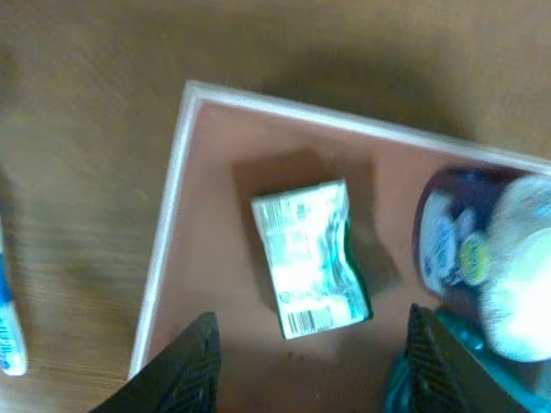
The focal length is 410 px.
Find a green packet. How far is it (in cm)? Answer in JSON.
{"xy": [300, 216], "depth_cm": 23.4}
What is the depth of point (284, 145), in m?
0.263
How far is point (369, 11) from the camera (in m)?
0.264
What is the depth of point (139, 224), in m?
0.260
